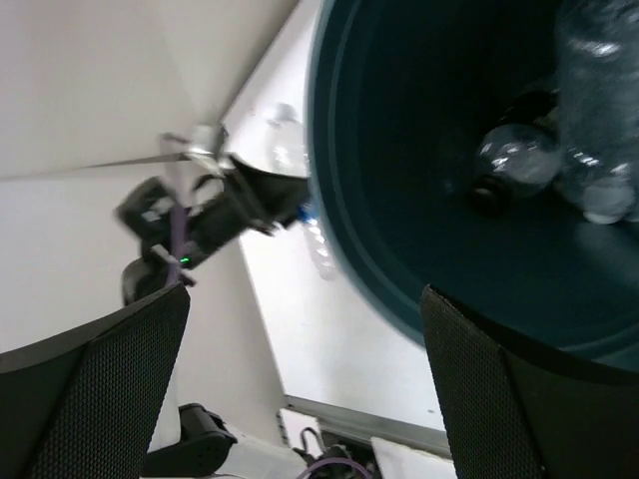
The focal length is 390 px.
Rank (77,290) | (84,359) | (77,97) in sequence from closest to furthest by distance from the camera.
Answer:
(84,359), (77,97), (77,290)

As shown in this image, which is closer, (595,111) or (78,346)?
(78,346)

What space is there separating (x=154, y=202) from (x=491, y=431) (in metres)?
0.434

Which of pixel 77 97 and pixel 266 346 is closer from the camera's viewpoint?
pixel 77 97

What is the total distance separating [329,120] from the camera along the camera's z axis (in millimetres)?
259

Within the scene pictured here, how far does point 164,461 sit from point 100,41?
60.2 cm

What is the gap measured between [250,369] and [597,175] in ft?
3.191

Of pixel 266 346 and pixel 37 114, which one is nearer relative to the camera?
pixel 37 114

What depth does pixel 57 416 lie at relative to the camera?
0.076 m

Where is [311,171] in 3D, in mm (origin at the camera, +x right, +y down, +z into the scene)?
(-6, -51, 267)

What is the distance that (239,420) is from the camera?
102.4 centimetres

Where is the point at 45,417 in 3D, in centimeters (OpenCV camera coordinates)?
(-5.2, 3.3, 7.3)

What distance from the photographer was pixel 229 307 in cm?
107.2

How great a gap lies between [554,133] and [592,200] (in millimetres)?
56

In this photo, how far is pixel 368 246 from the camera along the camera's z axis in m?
0.268

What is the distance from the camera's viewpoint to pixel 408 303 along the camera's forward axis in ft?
0.778

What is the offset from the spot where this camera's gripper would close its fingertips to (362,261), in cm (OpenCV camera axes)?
(3.5, -0.6, 11.3)

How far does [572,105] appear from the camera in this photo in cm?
23.1

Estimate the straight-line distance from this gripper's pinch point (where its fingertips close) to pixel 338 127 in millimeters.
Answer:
150

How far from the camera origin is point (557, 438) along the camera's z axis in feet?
0.208

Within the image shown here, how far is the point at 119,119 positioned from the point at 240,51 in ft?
0.965

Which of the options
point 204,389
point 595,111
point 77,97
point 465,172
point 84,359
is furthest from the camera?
point 204,389

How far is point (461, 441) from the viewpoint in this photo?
0.105 meters

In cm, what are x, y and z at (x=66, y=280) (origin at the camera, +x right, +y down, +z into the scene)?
(-57.7, 8.1, 88.2)

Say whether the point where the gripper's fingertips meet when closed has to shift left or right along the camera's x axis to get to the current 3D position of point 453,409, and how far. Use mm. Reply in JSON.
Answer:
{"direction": "right", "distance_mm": 45}

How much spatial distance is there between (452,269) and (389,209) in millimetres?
62

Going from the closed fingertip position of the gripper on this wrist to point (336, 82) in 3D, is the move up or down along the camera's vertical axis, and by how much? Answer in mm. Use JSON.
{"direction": "up", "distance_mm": 120}
